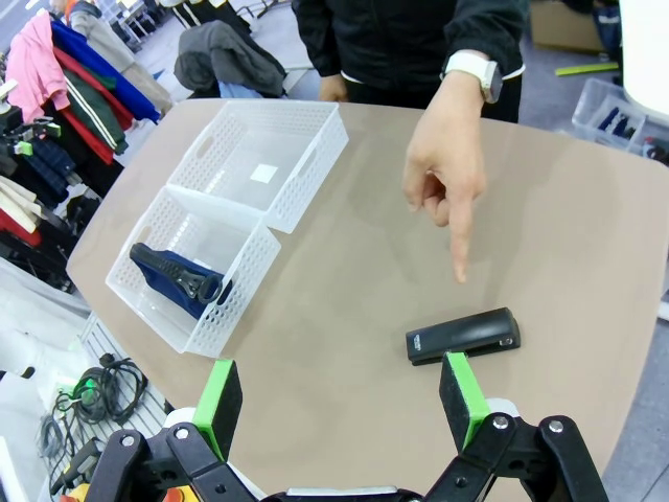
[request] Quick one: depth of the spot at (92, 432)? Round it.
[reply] 72 cm
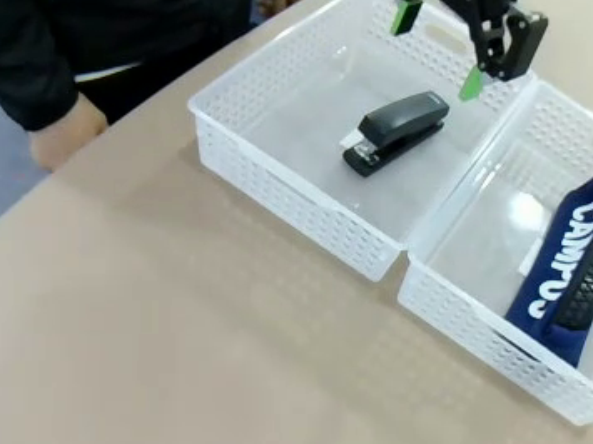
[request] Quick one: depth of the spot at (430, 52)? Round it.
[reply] 64 cm
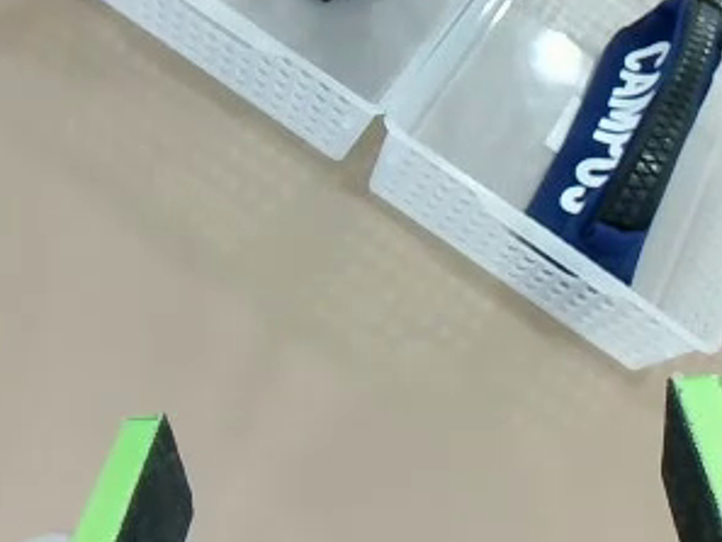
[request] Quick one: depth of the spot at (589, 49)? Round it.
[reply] 59 cm
